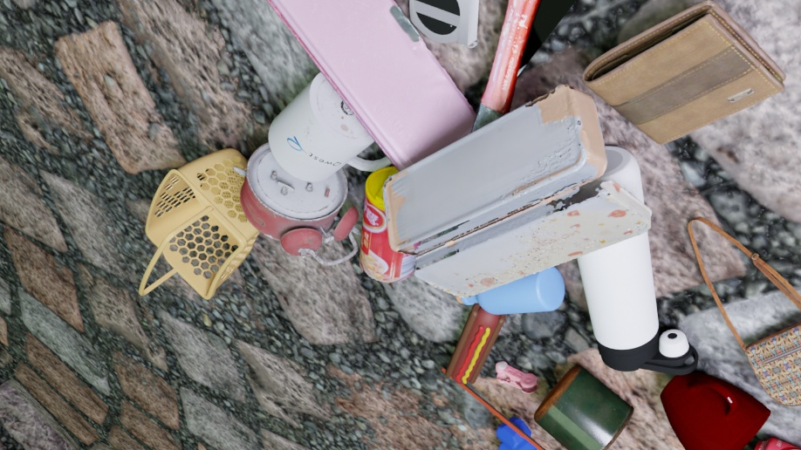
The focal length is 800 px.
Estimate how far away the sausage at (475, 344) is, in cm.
95.7
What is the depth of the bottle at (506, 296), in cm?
86.2
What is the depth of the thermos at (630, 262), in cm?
74.0
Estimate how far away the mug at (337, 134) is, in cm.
83.1
